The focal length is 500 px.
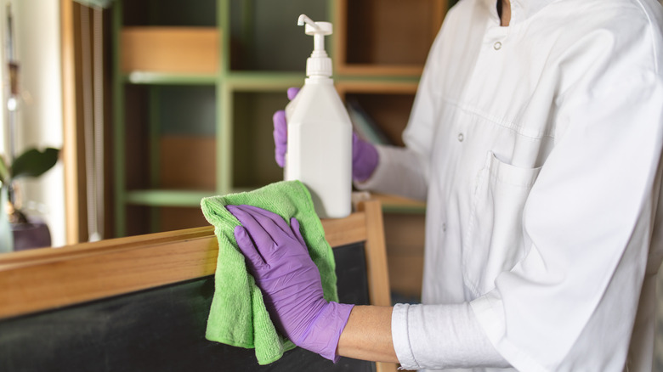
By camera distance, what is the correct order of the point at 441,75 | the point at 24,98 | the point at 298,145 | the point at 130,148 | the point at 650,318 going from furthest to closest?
the point at 130,148, the point at 24,98, the point at 441,75, the point at 650,318, the point at 298,145

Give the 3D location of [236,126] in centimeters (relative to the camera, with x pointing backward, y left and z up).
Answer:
(-209, 40, 25)

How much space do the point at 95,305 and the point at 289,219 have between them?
255mm

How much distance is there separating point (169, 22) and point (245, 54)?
0.36m

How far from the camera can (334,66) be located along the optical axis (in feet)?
5.96

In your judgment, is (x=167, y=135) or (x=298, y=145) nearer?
(x=298, y=145)

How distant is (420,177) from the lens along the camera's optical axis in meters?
1.31

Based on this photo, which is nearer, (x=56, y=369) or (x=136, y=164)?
(x=56, y=369)

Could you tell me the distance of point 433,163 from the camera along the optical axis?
116cm

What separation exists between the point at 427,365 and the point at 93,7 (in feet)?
5.81

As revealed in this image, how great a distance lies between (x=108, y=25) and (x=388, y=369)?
1.74 metres

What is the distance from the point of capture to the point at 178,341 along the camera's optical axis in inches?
22.3

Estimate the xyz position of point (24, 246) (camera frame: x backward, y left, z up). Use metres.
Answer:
(-1.13, 0.70, -0.14)

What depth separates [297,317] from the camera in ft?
2.07

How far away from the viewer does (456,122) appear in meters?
1.01

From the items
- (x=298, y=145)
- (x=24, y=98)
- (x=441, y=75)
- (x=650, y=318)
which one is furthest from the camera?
(x=24, y=98)

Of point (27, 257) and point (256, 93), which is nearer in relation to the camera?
point (27, 257)

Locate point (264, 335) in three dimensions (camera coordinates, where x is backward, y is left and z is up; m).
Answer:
(-0.59, 0.08, -0.18)

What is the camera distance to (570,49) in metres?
0.71

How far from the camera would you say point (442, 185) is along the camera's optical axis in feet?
3.49

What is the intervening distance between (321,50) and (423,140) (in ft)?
2.24

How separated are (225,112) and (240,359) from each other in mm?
1419

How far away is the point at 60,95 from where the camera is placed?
68.1 inches
